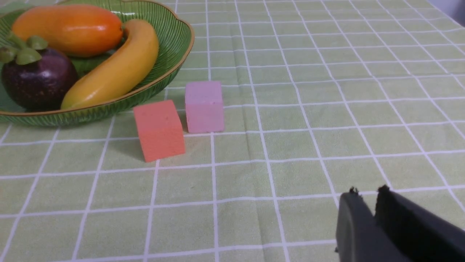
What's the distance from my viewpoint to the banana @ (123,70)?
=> 33.7 centimetres
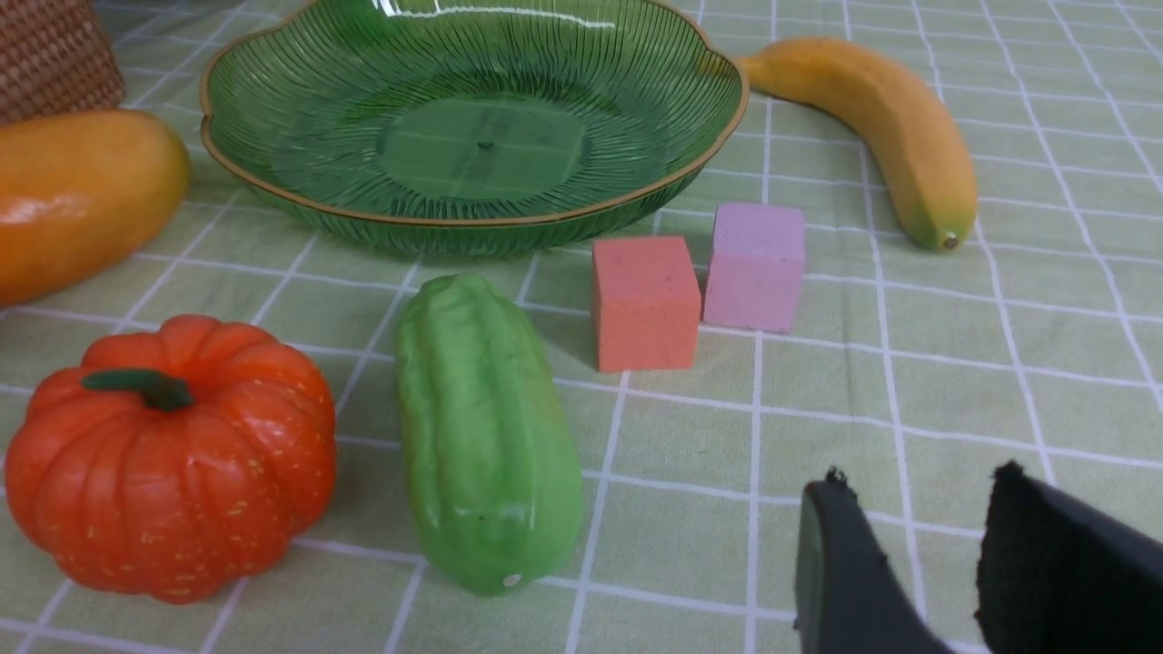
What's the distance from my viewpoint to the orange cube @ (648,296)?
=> 28.2 centimetres
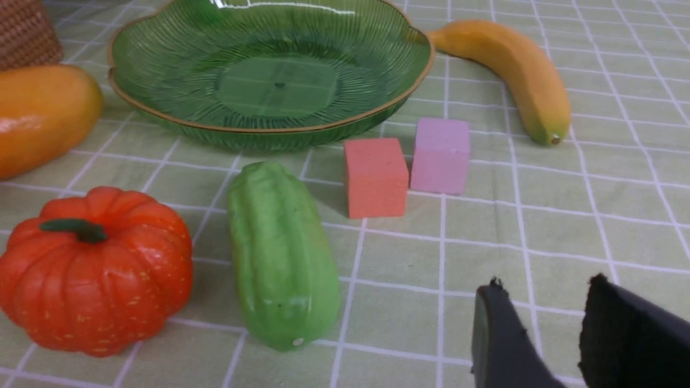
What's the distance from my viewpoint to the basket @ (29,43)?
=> 40.3 centimetres
